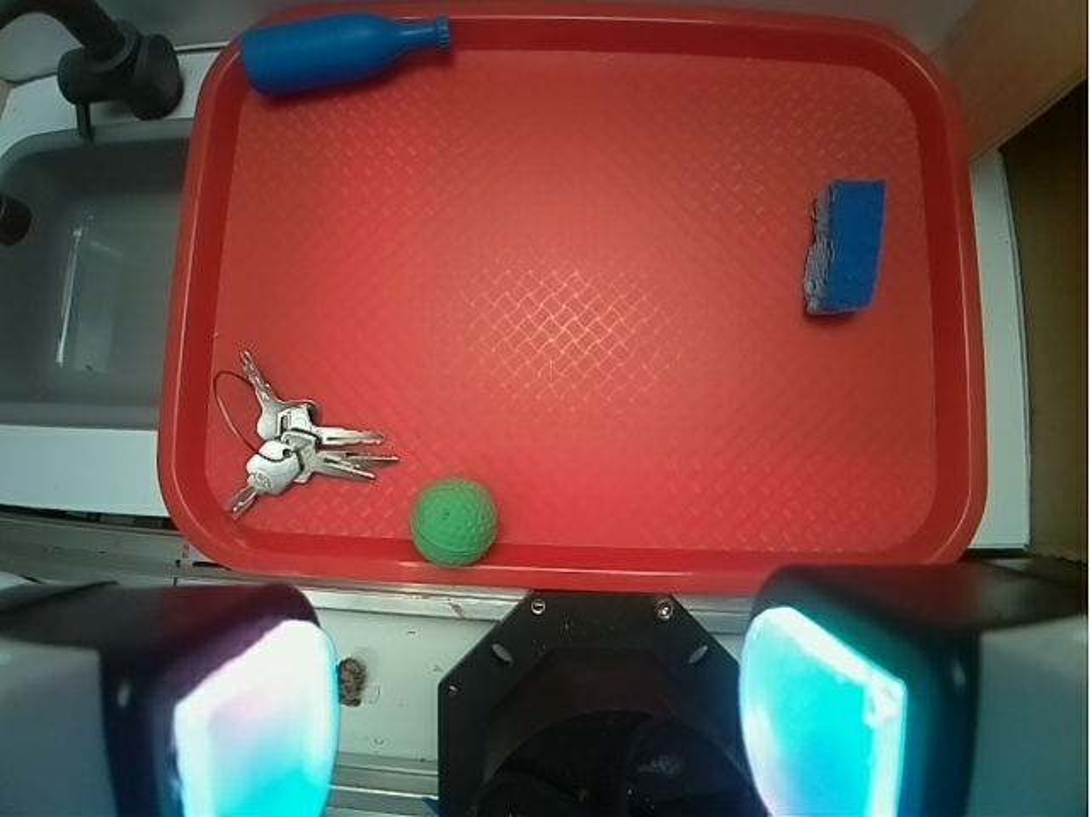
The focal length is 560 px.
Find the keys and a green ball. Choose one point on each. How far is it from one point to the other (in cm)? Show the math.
Keys: pixel (283, 453), depth ≈ 28.5 cm
Green ball: pixel (453, 518), depth ≈ 26.0 cm
Difference in the image plane ≈ 9.4 cm
Depth difference = 28.5 − 26.0 = 2.5 cm
Distance = √(difference in the image plane² + depth difference²) = √(9.4² + 2.5²) = 9.7 cm
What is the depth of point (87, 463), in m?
0.298
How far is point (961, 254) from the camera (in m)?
0.283
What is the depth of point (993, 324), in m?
0.291
